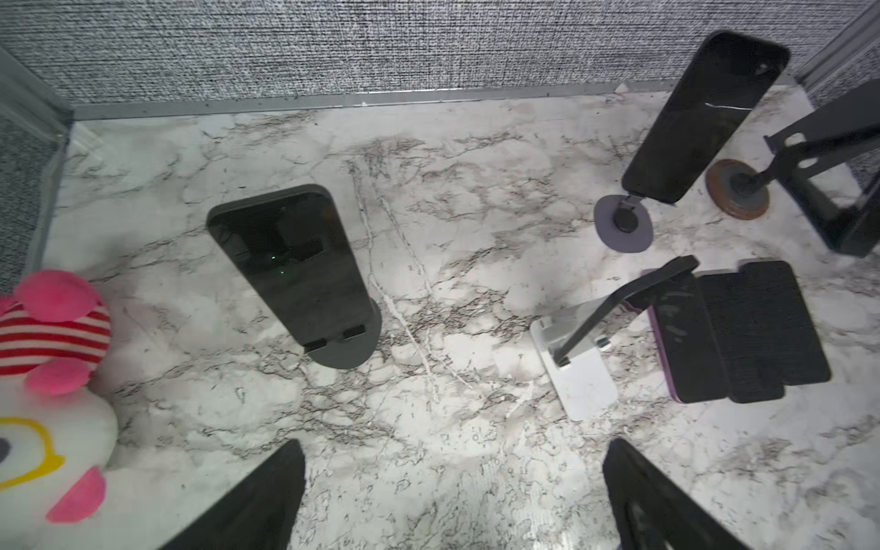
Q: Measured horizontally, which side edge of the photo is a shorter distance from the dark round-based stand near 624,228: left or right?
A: Right
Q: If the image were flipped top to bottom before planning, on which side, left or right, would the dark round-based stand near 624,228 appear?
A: Right
